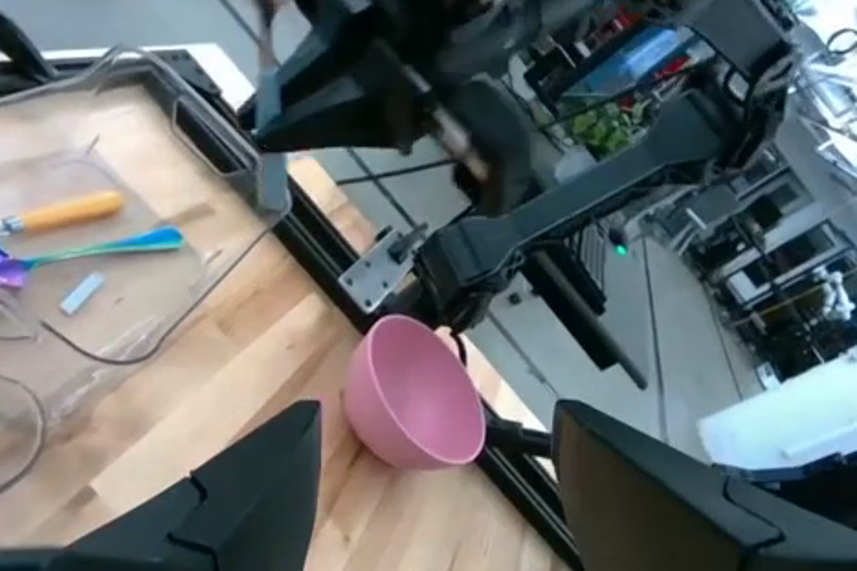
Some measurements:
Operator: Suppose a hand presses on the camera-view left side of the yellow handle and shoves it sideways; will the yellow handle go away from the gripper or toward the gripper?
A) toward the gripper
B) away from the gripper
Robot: A
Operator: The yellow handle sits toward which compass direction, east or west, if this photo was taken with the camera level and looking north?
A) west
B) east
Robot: A
